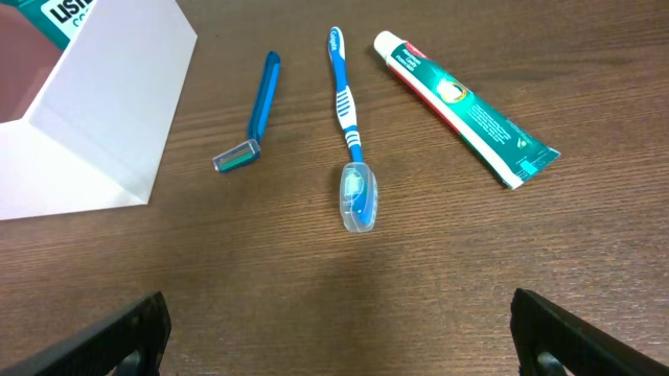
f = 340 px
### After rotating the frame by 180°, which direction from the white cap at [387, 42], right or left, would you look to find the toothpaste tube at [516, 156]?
left

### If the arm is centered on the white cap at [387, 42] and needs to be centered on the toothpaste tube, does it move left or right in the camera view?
right

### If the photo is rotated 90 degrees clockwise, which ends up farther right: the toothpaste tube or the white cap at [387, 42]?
the white cap

